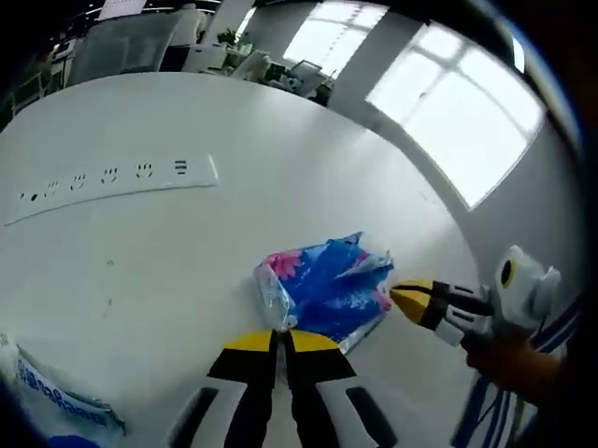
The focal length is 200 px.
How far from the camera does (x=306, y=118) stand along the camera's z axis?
421 millimetres

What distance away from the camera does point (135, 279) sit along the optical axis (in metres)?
0.113

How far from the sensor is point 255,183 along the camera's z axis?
0.218 meters

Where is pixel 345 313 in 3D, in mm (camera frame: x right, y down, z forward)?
(39, 55, 129)

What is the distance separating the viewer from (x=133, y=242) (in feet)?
0.413

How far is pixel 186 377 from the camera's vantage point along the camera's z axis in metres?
0.094

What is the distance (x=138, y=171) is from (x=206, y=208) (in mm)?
98

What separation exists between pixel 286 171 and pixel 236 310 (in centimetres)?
18.7

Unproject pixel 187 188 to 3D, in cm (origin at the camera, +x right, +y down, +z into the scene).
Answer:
(-10.4, -4.8, 17.7)

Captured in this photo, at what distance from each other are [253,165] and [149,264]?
168 millimetres

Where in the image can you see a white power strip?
[112,182]

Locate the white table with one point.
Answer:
[187, 261]

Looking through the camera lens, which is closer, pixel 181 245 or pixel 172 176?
pixel 181 245

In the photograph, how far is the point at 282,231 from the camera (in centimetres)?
19.6

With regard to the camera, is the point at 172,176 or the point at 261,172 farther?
the point at 261,172

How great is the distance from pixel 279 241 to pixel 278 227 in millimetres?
16

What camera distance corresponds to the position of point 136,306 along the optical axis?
10.4cm

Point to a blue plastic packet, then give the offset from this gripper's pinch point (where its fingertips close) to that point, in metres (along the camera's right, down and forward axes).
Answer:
[327, 286], offset (0.027, -0.017, 0.003)

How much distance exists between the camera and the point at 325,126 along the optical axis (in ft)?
1.433

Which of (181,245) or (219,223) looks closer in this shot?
(181,245)
